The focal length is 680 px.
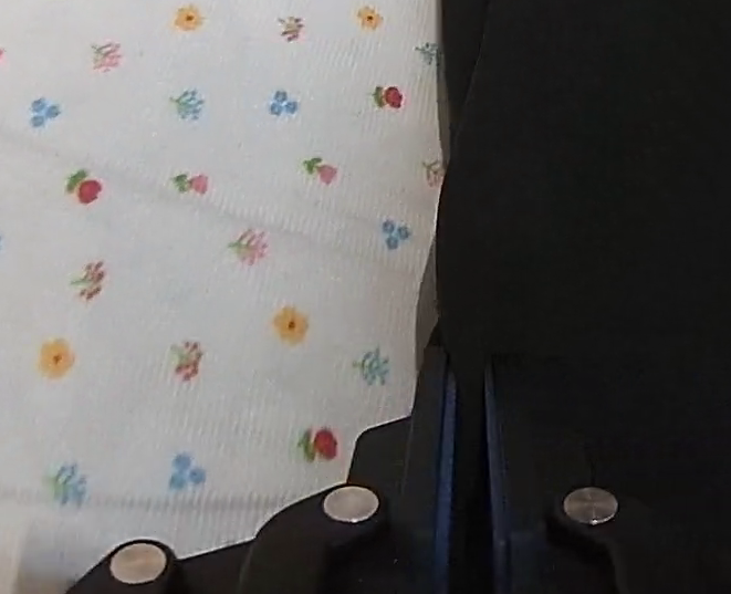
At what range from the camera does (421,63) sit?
6.59 inches

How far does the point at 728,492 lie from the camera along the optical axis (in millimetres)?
143

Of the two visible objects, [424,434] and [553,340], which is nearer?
[424,434]

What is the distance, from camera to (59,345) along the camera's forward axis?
0.12 meters

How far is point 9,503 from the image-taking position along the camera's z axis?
0.348 ft

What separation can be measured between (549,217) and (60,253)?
0.11 metres

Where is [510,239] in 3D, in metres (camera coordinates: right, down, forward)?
(0.032, -0.013, 0.148)

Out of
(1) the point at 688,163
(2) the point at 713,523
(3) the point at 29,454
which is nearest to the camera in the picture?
(3) the point at 29,454

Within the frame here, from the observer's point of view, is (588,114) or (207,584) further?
(588,114)

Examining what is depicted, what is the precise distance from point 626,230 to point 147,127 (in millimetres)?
114

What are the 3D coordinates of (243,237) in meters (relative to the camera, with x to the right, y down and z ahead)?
(-0.025, -0.012, 0.139)

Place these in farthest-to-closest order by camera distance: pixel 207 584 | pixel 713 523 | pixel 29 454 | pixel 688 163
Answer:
pixel 688 163
pixel 713 523
pixel 29 454
pixel 207 584

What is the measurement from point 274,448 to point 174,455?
19mm

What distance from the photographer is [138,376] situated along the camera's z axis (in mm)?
123

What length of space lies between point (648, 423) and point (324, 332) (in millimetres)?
75

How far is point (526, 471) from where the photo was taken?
0.285ft

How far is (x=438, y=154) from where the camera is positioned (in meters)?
0.16

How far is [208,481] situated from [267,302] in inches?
1.49

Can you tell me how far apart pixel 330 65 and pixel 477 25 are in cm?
4.5

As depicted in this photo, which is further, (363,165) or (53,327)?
(363,165)

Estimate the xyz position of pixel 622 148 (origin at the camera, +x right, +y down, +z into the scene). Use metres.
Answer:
(0.066, -0.038, 0.165)

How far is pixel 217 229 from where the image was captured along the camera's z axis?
0.14 metres

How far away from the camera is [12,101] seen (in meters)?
0.13
